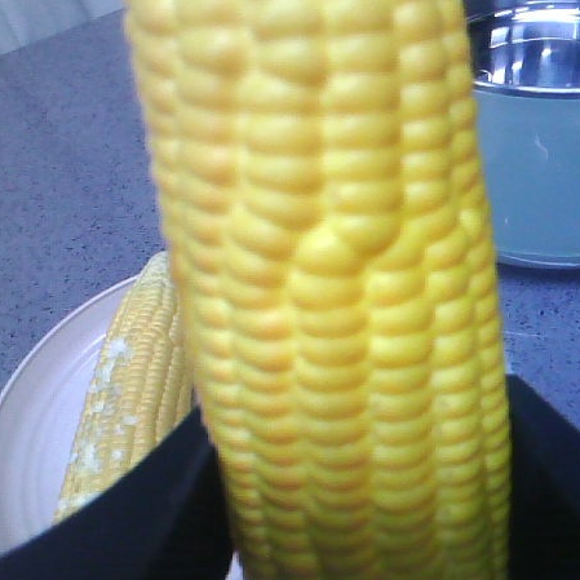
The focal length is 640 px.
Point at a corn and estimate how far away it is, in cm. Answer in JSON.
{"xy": [309, 106], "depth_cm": 7.1}
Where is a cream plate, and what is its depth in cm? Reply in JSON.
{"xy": [27, 435], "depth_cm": 32.7}
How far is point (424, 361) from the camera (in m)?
0.082
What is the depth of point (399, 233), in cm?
7.7
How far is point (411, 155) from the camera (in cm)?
7.6
